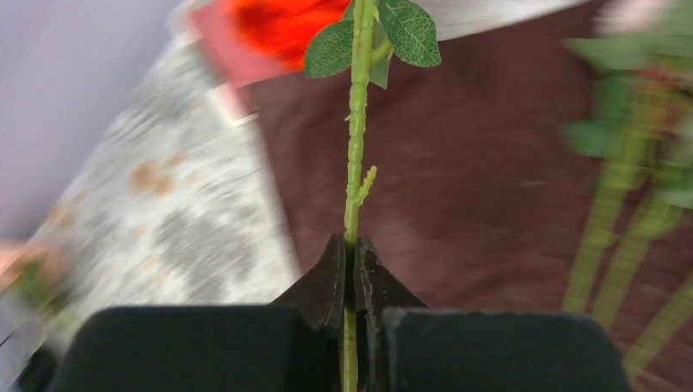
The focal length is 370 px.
**Question:** how far between point 218,250 and point 532,142
[a] 354mm [b] 1419mm [c] 709mm [d] 177mm
**Answer:** [a] 354mm

**Question:** Quick sanity check: point 296,290 more than 200mm out from the camera?
[a] No [b] Yes
**Answer:** [a] No

**Question:** closest to cam between point 170,104 and point 534,76?
[a] point 534,76 [b] point 170,104
**Answer:** [a] point 534,76

**Question:** Which is nearest the camera out of point 218,250 and point 532,142?
[a] point 218,250 [b] point 532,142
**Answer:** [b] point 532,142

